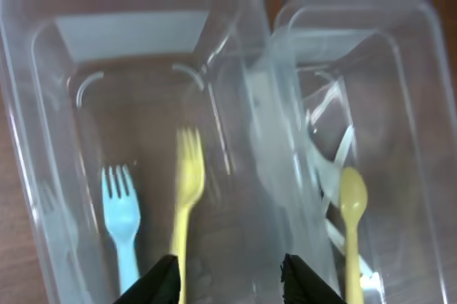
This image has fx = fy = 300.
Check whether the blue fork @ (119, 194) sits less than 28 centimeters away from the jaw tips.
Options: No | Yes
Yes

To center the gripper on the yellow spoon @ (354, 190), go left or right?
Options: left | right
right

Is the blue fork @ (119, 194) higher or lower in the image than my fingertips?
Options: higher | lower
higher

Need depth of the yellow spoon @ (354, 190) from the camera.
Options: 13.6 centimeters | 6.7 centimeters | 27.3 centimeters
27.3 centimeters

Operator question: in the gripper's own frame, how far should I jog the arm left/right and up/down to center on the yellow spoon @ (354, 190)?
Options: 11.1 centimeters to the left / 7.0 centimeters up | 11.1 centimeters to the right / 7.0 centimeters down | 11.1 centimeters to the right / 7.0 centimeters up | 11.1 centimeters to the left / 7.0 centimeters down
11.1 centimeters to the right / 7.0 centimeters down

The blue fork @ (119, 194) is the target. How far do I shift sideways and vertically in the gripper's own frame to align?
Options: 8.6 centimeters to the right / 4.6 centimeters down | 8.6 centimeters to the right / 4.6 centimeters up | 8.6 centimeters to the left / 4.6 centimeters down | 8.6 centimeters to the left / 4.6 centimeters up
8.6 centimeters to the left / 4.6 centimeters down

